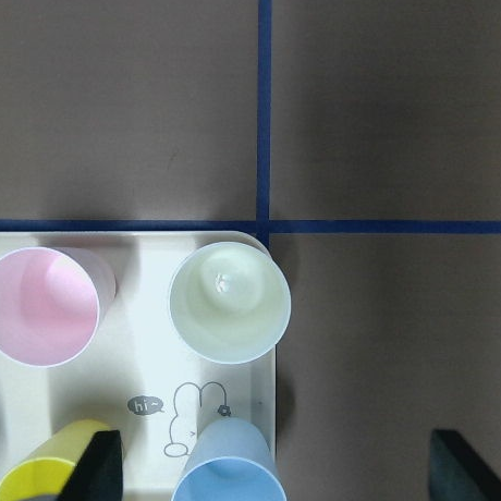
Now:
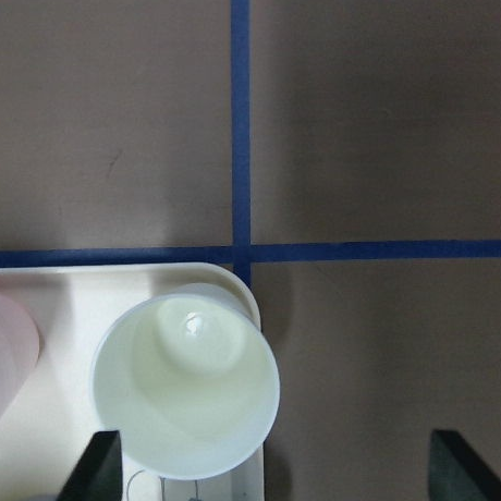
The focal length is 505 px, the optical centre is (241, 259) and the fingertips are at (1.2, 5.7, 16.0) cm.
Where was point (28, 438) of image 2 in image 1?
[104, 356]
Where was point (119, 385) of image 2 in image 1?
[182, 308]
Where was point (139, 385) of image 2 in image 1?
[193, 312]
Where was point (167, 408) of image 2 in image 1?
[209, 327]
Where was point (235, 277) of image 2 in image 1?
[258, 241]
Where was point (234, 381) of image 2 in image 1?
[256, 316]
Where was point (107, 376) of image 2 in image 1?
[175, 300]
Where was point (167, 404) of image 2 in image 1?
[209, 325]
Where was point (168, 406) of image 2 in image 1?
[210, 326]
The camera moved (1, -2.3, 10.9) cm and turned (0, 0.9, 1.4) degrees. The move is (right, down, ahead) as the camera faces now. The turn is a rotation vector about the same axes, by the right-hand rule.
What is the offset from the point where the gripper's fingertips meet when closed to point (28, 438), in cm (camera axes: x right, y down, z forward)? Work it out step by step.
Match in image 1: (104, 356)
Lens distortion: small
With the camera's turn undone = (104, 356) rotated by (0, -0.9, -1.4) degrees = (98, 360)
Shift in y = 360 - 438 = -78 px
Pixels from centre = 360 - 259 = 101 px
Depth = (focal length · move down - pixels from centre · move ahead) / shift = (505 · (-2.3) - 101 · 10.9) / (-78) = (-1161.5 - 1100.9) / (-78) = -2262.4 / (-78) = 29.0 cm
Right of the camera = (x - centre x) · depth / focal length = (28 - 241) · 29.0 / 505 = -12.2 cm
Down from the camera = (y - centre y) · depth / focal length = (438 - 259) · 29.0 / 505 = 10.3 cm
From the fingertips = (right, down, depth) - fingertips = (-12.2, 10.3, 29.0) - (1.2, 5.7, 16.0) = (-13.4, 4.6, 13.0) cm
Would the fingertips close on that exact spot? no
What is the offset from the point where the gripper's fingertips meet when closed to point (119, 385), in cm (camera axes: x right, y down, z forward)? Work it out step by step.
Match in image 1: (182, 308)
Lens distortion: small
With the camera's turn undone = (182, 308) rotated by (0, -0.9, -1.4) degrees = (175, 310)
Shift in y = 310 - 385 = -75 px
Pixels from centre = 310 - 259 = 51 px
Depth = (focal length · move down - pixels from centre · move ahead) / shift = (505 · (-2.3) - 51 · 10.9) / (-75) = (-1161.5 - 555.9) / (-75) = -1717.4 / (-75) = 22.9 cm
Right of the camera = (x - centre x) · depth / focal length = (119 - 241) · 22.9 / 505 = -5.5 cm
Down from the camera = (y - centre y) · depth / focal length = (385 - 259) · 22.9 / 505 = 5.7 cm
From the fingertips = (right, down, depth) - fingertips = (-5.5, 5.7, 22.9) - (1.2, 5.7, 16.0) = (-6.7, 0.0, 6.9) cm
Would the fingertips close on that exact spot? no
